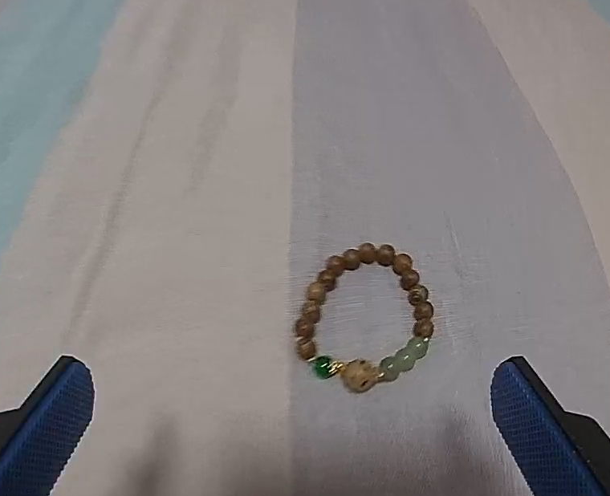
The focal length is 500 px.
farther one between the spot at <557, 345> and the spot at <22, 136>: spot at <22, 136>
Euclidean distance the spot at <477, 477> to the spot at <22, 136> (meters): 0.307
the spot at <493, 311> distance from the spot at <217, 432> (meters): 0.120
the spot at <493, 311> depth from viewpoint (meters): 0.195
